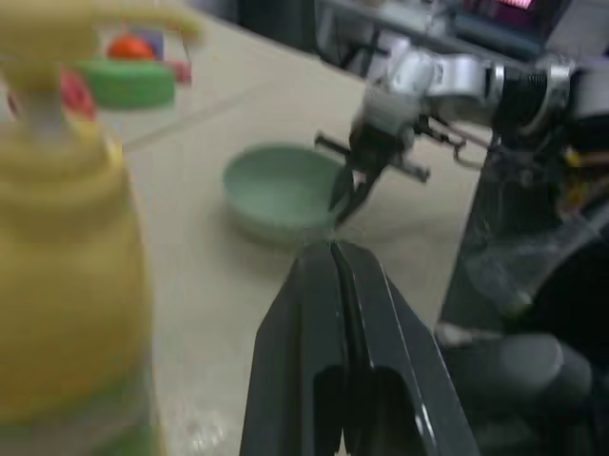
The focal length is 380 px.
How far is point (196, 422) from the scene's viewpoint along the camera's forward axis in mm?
230

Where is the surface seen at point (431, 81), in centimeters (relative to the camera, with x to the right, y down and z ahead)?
(11.6, -13.5, 33.7)

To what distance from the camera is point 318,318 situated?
64 millimetres

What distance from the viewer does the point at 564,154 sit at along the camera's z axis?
0.36 metres

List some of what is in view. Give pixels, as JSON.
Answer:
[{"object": "bottle", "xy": [67, 256]}]

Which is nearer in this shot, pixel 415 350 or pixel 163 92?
pixel 415 350

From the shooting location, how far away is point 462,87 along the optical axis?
1.103 feet

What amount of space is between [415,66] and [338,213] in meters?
0.15

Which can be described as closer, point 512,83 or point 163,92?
point 512,83

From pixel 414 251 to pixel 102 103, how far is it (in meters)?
0.43

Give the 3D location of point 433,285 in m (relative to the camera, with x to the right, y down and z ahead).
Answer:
(0.125, 0.054, 0.361)

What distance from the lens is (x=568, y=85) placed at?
0.34m

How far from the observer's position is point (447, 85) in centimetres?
33.8

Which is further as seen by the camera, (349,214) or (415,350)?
(349,214)

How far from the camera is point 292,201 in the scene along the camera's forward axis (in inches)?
15.74

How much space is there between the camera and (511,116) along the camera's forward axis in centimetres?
35.3

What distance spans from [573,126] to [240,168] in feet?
1.03

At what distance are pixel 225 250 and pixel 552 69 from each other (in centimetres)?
34.3
